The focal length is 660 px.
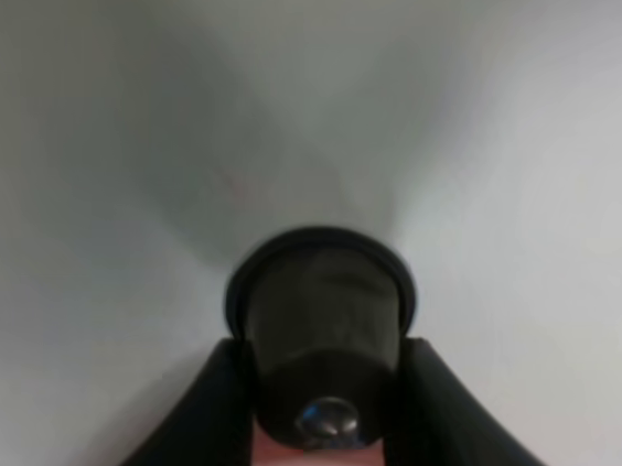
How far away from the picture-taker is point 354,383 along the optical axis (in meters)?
0.096

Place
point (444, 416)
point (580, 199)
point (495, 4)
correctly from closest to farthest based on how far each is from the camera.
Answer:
1. point (444, 416)
2. point (495, 4)
3. point (580, 199)

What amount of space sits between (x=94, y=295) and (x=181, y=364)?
0.026m

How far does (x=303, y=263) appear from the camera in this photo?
0.112 meters

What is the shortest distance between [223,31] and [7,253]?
0.063 m

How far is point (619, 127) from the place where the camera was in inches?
5.32

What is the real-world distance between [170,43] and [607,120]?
3.40 inches

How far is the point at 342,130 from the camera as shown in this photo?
129 mm

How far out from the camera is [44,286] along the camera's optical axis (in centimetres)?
13.9

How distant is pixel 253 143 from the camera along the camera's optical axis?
12.8 cm

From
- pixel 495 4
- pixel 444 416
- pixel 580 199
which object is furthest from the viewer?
pixel 580 199

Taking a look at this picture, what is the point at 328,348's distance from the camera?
0.097 meters

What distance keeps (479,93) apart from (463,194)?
21mm

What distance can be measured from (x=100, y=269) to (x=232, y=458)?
6.3cm

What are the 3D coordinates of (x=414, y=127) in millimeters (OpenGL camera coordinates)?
(20, 21, -130)

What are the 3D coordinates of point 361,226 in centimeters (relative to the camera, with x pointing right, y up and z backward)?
(1.1, 0.1, -13.9)

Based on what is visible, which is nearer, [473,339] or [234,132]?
[234,132]

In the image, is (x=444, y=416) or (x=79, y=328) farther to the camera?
(x=79, y=328)

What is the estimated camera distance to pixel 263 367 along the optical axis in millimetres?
100

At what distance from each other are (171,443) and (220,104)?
0.212 feet

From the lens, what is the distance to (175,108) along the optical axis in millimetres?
124

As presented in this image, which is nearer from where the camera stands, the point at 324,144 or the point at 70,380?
the point at 324,144

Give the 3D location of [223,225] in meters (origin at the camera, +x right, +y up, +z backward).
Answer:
(-0.018, 0.002, -0.136)
